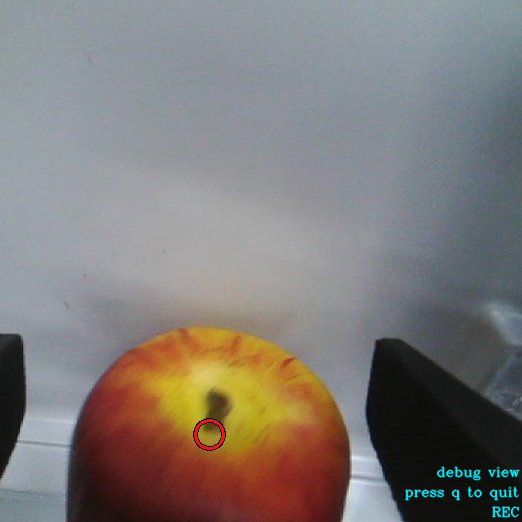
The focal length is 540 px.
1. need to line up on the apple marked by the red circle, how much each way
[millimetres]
right 1 millimetre, down 14 millimetres
